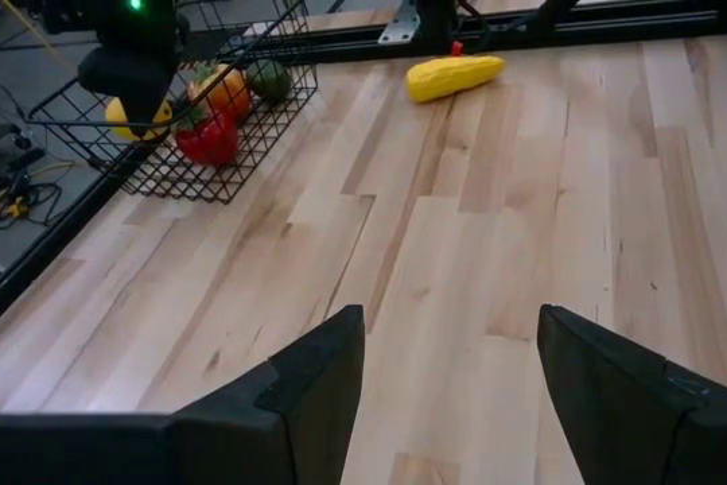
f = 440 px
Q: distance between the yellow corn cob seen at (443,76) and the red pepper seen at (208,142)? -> The distance from the yellow corn cob seen at (443,76) to the red pepper seen at (208,142) is 28.6cm.
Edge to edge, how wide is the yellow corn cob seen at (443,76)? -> Edge to edge, the yellow corn cob seen at (443,76) spans 3.9cm.
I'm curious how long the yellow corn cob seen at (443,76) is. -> Lengthwise, the yellow corn cob seen at (443,76) comes in at around 12.0cm.
